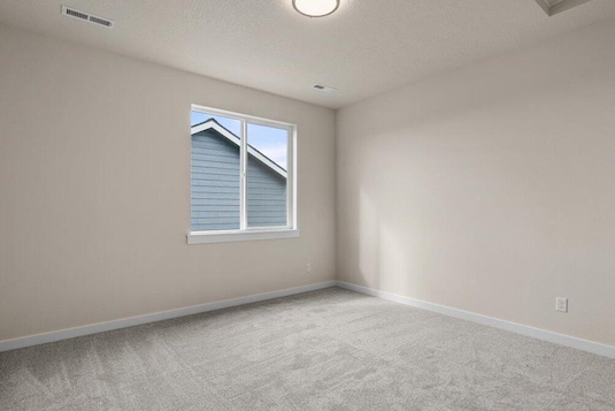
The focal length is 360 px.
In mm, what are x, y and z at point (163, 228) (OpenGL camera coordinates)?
(-1508, -243, -3861)

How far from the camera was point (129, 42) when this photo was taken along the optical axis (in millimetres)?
3320

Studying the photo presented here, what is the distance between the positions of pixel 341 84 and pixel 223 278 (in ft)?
8.85

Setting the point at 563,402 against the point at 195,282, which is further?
the point at 195,282

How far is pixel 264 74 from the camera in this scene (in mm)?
4083

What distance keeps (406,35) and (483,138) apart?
1348mm

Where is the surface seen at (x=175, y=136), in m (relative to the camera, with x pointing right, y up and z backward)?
(-1.42, 0.74, -3.95)

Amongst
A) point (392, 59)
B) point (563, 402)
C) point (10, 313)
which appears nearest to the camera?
point (563, 402)

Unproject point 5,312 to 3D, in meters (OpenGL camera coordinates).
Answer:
(-2.46, -0.87, -3.01)

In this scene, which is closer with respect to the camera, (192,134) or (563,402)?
(563,402)

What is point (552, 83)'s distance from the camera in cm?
320

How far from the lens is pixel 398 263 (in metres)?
4.55

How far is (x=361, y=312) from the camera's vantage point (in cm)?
408

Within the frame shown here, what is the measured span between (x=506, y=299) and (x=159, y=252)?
352cm

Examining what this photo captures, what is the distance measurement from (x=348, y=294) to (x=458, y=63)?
122 inches

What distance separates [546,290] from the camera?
10.6 feet

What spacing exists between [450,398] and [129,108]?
145 inches

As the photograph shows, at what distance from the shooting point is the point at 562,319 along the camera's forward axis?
312cm

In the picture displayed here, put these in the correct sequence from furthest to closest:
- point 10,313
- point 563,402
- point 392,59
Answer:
1. point 392,59
2. point 10,313
3. point 563,402

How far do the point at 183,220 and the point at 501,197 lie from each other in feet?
10.8

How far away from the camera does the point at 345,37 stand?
3205 millimetres

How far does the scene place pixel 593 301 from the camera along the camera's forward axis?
294cm

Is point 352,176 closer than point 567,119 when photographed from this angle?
No
